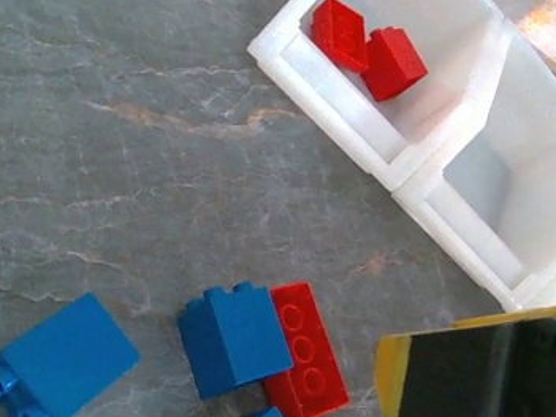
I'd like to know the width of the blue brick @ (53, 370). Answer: Approximately 31 millimetres
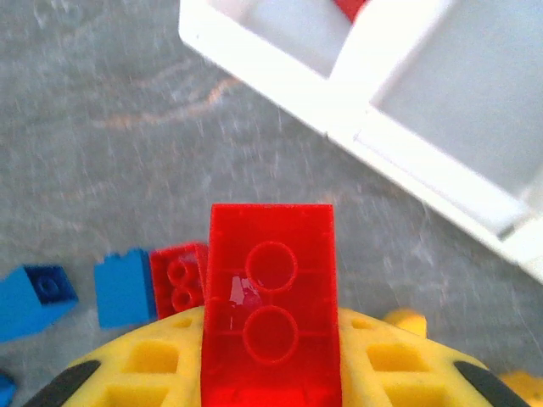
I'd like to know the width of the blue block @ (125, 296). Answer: Approximately 34 millimetres
